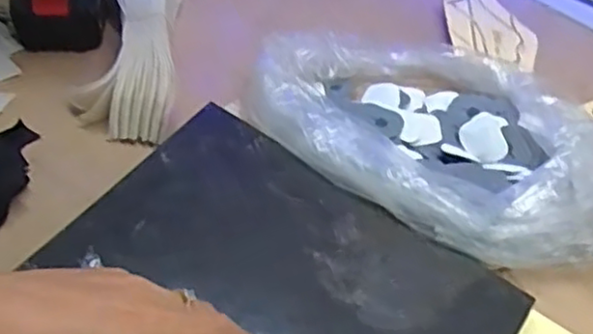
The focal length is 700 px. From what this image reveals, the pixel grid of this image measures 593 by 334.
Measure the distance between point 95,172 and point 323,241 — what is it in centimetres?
19.3

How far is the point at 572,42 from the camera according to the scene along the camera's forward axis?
2.377 ft

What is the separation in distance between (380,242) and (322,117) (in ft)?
0.371

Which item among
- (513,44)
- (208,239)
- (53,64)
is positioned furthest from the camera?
(513,44)

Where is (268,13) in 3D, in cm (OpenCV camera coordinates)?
(-2.9, -15.9, 73.1)

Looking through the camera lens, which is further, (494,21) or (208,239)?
(494,21)

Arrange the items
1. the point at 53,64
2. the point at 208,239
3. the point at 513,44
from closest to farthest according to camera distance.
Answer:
the point at 208,239 → the point at 53,64 → the point at 513,44

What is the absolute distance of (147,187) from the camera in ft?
1.716

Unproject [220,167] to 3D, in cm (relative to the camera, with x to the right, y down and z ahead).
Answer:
(-5.9, 0.1, 53.6)

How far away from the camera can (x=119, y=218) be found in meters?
0.501

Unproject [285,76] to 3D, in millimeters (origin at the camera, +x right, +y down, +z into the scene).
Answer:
(-9, -73, 570)

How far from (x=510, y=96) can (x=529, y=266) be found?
16.4 centimetres

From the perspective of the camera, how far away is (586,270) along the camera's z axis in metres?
0.521

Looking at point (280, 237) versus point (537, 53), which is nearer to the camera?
point (280, 237)

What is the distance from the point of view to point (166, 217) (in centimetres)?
49.8

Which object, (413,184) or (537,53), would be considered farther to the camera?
(537,53)

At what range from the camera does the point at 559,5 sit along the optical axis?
0.757 meters

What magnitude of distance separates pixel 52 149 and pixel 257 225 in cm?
19.1

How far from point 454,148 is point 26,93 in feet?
1.208

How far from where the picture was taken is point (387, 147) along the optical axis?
0.563 metres

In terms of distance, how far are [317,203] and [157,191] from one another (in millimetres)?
120

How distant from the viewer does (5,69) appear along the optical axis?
613mm

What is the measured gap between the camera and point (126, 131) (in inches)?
22.49
